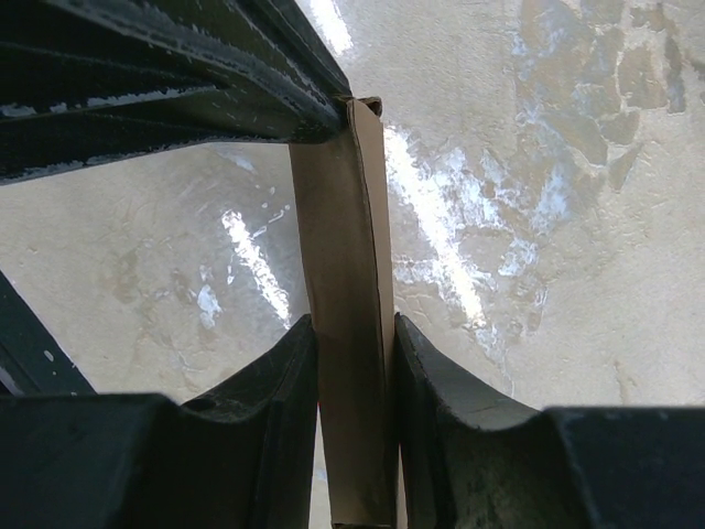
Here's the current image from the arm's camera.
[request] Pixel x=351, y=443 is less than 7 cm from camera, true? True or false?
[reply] False.
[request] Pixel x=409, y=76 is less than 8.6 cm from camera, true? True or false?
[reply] False.
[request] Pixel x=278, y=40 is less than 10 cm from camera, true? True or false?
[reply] True.
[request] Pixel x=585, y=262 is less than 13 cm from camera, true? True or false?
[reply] False.
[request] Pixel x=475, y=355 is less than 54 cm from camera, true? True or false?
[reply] True.
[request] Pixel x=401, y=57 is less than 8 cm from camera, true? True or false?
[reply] False.
